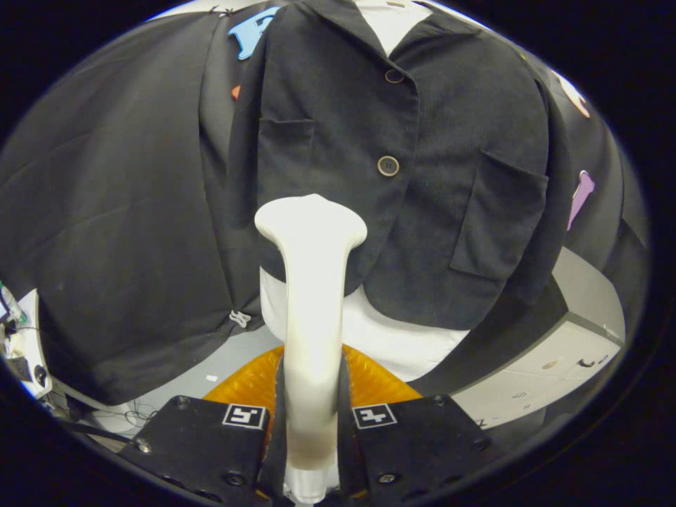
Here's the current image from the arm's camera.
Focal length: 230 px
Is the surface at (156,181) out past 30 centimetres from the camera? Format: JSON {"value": true}
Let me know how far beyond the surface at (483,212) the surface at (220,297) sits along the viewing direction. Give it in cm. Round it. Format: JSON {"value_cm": 93}
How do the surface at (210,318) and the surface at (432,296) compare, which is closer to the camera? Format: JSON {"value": "surface at (432,296)"}
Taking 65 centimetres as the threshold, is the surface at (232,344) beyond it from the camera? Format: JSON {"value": true}
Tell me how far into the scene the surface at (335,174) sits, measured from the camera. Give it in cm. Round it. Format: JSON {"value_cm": 24}
